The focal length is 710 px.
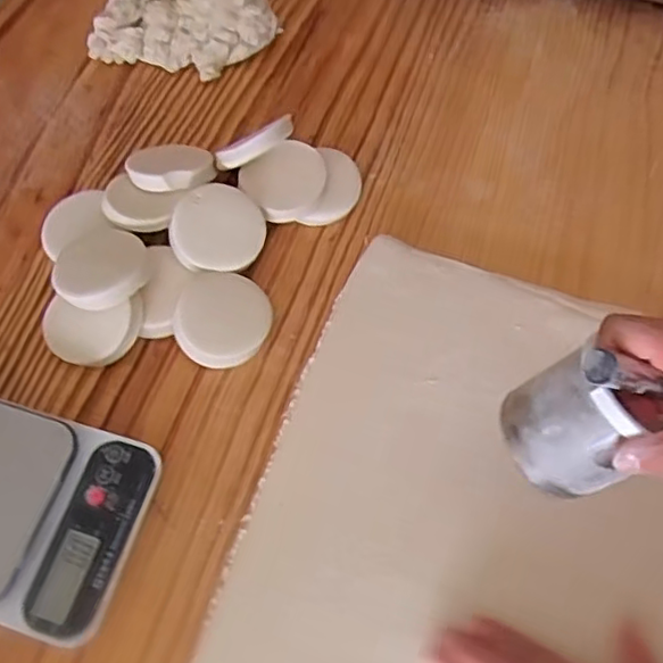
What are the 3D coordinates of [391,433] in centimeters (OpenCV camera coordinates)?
(4.3, 7.4, 51.1)

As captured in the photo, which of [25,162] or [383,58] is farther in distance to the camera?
[383,58]

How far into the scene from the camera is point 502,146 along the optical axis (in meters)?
0.64

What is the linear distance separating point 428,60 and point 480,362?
32.2cm

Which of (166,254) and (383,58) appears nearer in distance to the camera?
(166,254)

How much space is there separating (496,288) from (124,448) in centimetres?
30.9

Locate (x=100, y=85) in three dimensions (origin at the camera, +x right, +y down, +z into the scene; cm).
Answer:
(-21.4, -22.8, 64.8)

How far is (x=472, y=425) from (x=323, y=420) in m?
0.11

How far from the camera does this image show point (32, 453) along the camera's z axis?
1.558ft

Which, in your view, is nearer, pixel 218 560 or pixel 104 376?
pixel 218 560

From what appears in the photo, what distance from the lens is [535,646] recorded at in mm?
441

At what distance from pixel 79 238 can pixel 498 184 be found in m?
0.35

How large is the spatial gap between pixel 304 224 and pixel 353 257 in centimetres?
5.1

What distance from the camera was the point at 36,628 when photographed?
440mm

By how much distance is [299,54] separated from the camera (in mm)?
677

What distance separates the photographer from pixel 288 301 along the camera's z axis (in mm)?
571

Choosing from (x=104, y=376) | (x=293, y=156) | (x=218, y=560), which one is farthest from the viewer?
(x=293, y=156)

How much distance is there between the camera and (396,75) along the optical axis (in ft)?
2.20

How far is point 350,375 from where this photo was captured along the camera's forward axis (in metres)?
0.53

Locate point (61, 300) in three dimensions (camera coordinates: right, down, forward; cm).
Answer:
(-20.3, -2.3, 53.0)

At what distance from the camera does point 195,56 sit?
0.65m

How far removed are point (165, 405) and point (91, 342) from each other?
0.234 feet

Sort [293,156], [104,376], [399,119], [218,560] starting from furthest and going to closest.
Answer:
[399,119] > [293,156] > [104,376] > [218,560]
